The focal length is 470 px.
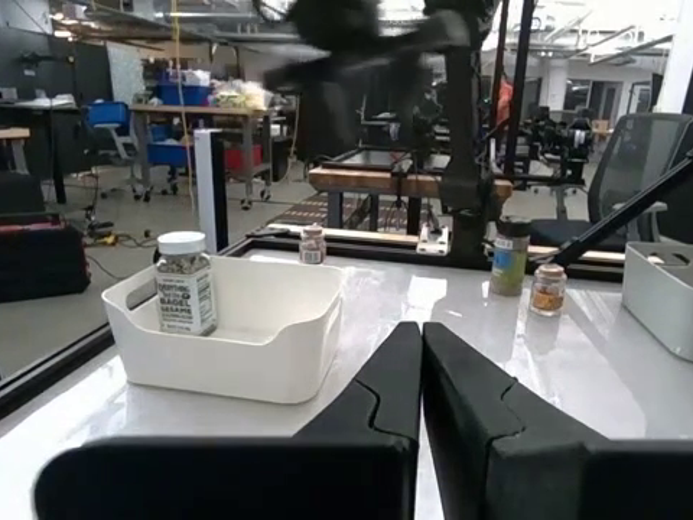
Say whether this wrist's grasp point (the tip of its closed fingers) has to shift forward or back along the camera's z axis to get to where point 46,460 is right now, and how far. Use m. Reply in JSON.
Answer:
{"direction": "forward", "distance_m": 0.227}

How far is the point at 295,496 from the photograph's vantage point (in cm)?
3.5

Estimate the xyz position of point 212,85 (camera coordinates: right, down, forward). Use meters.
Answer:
(-1.246, -1.636, 4.497)

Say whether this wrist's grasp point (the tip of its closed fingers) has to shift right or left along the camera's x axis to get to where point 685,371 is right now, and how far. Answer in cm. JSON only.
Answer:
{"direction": "right", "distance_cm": 32.2}

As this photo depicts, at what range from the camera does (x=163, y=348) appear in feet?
1.291

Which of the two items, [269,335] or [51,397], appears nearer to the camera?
[51,397]

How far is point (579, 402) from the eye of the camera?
1.298 feet

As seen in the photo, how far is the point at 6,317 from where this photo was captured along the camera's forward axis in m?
2.498

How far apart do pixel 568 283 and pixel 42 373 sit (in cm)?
64.7

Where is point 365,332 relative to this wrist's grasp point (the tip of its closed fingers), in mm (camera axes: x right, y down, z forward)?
(4, 61, 413)

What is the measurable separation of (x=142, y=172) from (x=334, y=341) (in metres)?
5.055

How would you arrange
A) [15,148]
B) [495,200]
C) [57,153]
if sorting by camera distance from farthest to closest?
[57,153], [15,148], [495,200]

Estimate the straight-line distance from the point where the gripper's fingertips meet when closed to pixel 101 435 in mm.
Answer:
338

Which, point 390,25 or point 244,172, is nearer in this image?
point 390,25

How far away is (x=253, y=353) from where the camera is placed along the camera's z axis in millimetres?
372

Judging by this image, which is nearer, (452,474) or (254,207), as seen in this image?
(452,474)

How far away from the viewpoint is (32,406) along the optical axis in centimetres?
39.4

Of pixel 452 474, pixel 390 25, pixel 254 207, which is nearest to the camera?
pixel 452 474

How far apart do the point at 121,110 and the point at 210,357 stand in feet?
16.218

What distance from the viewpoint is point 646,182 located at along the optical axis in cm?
191.2

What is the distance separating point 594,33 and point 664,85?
2.243 ft

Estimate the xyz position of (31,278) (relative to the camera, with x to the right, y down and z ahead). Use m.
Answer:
(-1.730, 0.100, 2.687)

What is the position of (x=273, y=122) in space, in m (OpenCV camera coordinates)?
(-0.719, -1.378, 4.746)

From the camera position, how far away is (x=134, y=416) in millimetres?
380

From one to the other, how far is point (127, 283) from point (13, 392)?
0.404 feet

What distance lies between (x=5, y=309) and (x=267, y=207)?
8.319ft

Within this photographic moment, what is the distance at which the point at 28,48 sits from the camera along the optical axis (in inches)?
146.47
